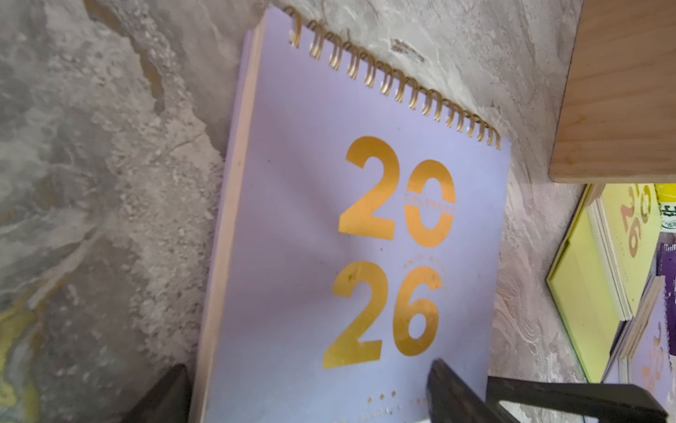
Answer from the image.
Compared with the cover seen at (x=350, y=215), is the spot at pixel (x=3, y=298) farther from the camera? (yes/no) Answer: no
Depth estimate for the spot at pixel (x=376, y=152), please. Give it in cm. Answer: about 12.3 centimetres
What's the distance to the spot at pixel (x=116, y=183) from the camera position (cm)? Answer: about 8.2 centimetres
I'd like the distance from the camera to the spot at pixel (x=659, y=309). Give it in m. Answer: about 0.401 metres
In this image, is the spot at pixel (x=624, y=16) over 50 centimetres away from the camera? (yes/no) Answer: no
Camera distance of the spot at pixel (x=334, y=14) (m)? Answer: about 0.120 metres
